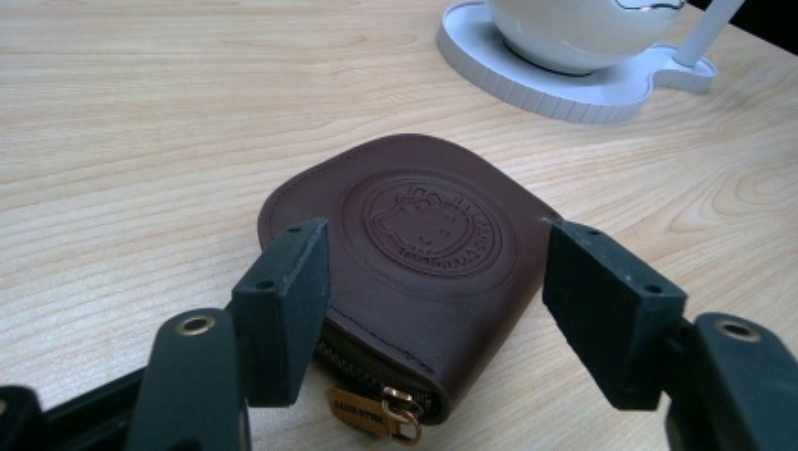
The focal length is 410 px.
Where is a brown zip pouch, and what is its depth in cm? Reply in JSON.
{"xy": [439, 226], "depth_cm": 14.1}
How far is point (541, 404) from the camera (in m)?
0.136
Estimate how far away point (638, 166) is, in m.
0.252
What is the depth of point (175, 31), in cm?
24.9
